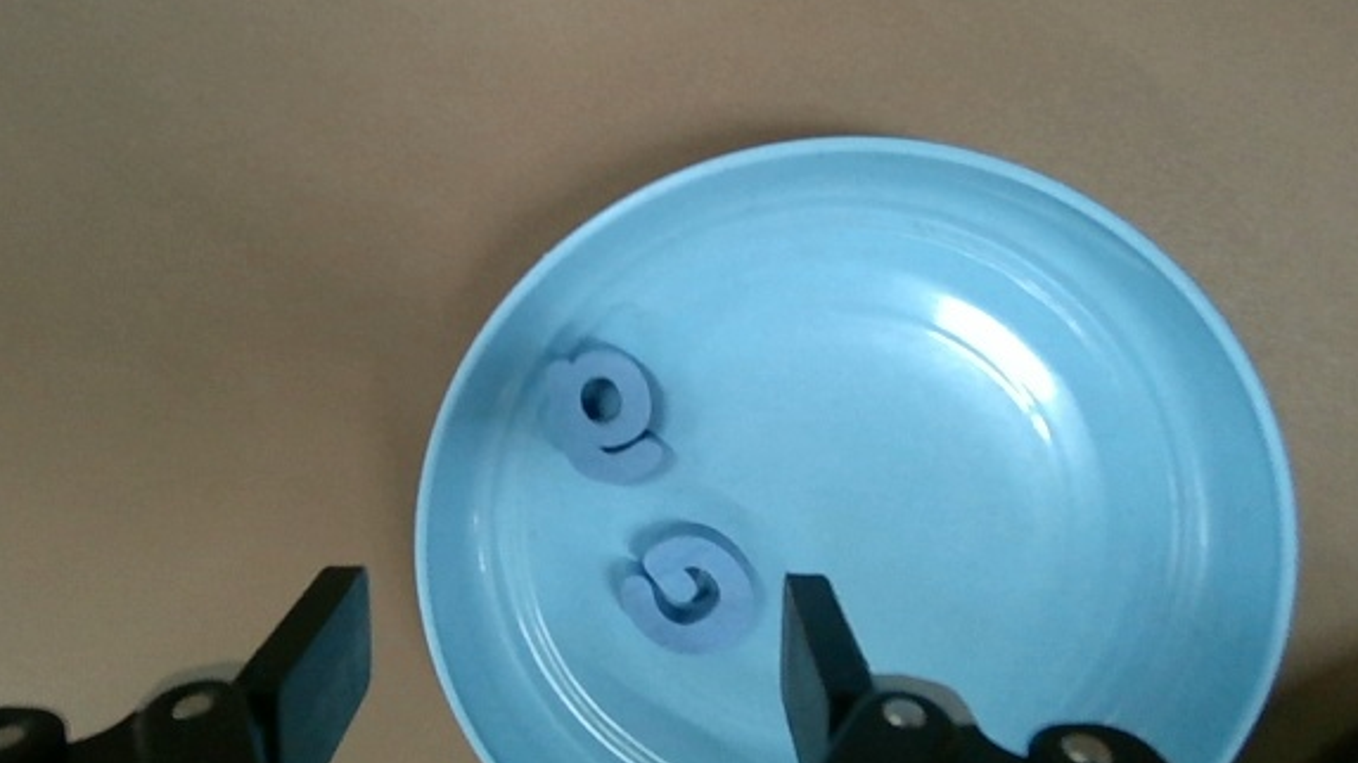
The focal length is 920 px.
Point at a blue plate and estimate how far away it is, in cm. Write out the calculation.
Location: (1100, 494)
Endpoints: (416, 532), (1278, 435)
Apparent size = sqrt((1278 - 416)^2 + (532 - 435)^2) = 867 px
Physical size: about 19.1 cm
Distance from the camera = focal length * physical size / apparent size = 920 * 19.1 / 867 = 20.3 cm
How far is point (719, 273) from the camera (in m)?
0.221
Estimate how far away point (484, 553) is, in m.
0.230
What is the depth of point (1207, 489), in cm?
21.0
